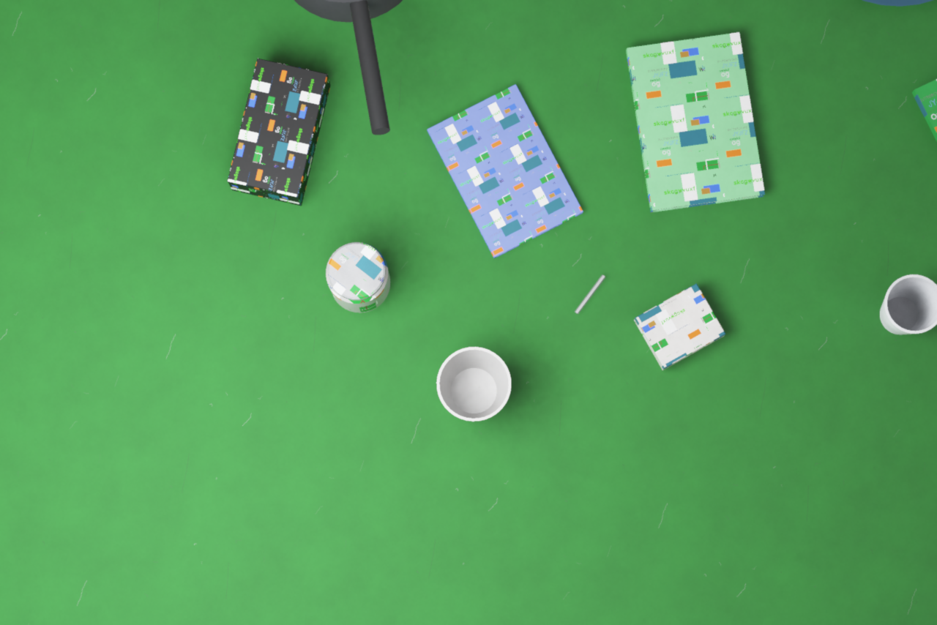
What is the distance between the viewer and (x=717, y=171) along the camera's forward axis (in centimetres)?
319.8

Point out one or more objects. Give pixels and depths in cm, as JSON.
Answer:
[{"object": "cup", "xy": [910, 305], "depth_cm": 319.1}]

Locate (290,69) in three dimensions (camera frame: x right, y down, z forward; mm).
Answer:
(-215, -294, 3162)

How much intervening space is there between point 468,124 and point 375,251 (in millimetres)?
231

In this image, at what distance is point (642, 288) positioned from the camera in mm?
3198

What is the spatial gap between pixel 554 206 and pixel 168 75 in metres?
0.51

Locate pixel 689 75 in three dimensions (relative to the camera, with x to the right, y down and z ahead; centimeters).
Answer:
(27.2, -29.2, 321.3)

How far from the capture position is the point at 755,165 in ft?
10.49

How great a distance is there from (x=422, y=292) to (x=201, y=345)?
0.28 metres

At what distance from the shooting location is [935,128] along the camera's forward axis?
3204mm

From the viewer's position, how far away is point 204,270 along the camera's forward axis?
3.20 metres

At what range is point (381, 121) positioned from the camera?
10.097 ft

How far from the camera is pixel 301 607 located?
3151 mm

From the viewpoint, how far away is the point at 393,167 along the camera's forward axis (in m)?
3.22

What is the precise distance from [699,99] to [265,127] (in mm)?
534
